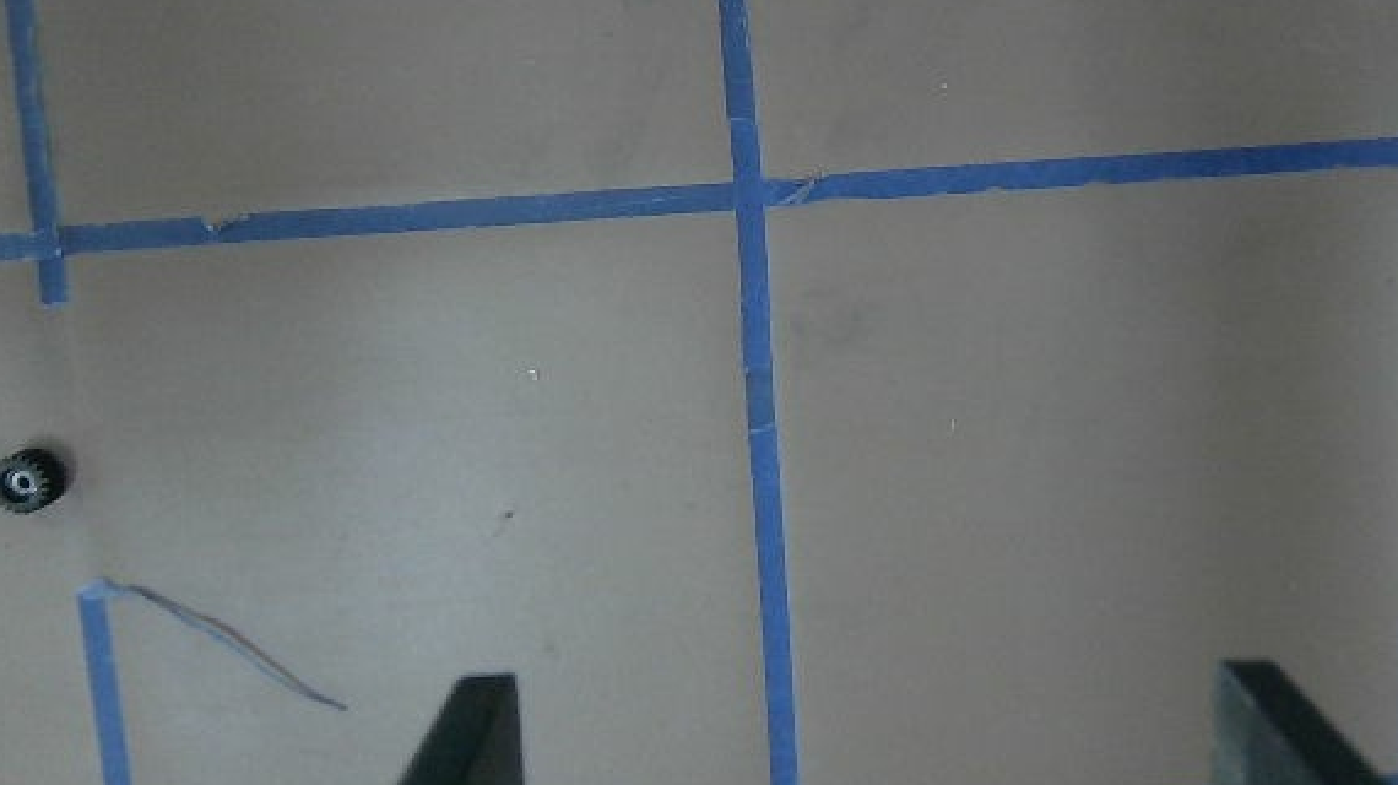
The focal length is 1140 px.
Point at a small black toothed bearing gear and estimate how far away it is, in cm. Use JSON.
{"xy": [30, 477], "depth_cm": 39.8}
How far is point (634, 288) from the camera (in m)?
0.404
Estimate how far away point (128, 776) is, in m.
0.420
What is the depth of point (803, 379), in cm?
40.9
